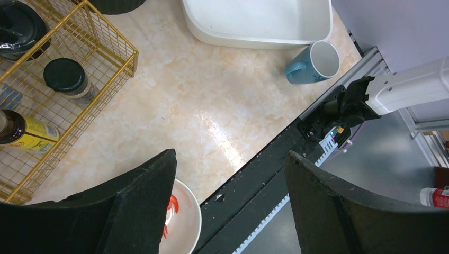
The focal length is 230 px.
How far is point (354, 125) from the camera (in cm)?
50.9
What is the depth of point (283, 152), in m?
0.532
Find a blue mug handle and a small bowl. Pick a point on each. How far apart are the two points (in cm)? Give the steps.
Blue mug handle: at (296, 66), depth ≈ 47.5 cm
Small bowl: at (182, 222), depth ≈ 40.3 cm
Difference across the image ≈ 37.0 cm
Depth difference = 47.5 - 40.3 = 7.2 cm
Total distance = √(difference across the image² + depth difference²) = √(37.0² + 7.2²) = 37.7 cm
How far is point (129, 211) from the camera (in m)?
0.083
